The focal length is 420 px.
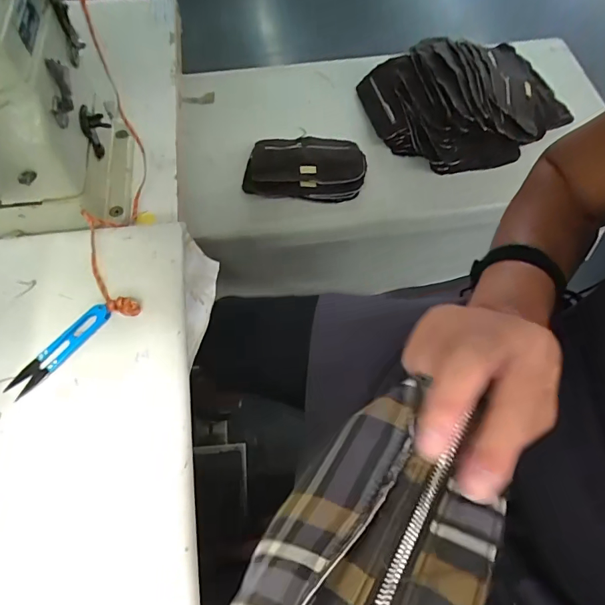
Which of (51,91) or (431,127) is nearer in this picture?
(51,91)

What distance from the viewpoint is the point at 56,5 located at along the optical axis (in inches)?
14.74

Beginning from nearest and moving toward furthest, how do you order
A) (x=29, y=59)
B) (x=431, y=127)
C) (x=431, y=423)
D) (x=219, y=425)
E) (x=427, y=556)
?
(x=427, y=556) < (x=431, y=423) < (x=29, y=59) < (x=431, y=127) < (x=219, y=425)

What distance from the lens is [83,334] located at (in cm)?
37.4

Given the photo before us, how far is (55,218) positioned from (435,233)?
0.611 m

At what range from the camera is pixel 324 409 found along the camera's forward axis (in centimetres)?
60.6

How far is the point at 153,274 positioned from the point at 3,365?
14.8cm

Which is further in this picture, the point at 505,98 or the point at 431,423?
the point at 505,98

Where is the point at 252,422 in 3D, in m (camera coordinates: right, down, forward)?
(-0.123, 0.296, 1.038)

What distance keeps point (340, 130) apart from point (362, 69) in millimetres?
217

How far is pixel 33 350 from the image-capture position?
0.372 m

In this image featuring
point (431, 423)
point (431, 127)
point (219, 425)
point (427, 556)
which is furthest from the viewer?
point (219, 425)

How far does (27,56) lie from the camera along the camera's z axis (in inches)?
13.09

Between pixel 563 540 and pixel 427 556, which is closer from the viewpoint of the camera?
pixel 427 556

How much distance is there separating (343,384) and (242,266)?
323mm

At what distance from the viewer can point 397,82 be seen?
2.783 feet

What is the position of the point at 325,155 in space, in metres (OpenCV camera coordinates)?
(0.041, -0.264, 0.758)

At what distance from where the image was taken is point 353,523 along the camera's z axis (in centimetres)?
18.5

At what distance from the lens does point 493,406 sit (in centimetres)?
21.4

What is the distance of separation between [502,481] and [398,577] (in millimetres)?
70

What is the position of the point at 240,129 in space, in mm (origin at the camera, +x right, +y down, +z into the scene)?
(-148, -416, 1011)

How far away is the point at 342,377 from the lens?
0.587 m

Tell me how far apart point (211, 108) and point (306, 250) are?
377 mm
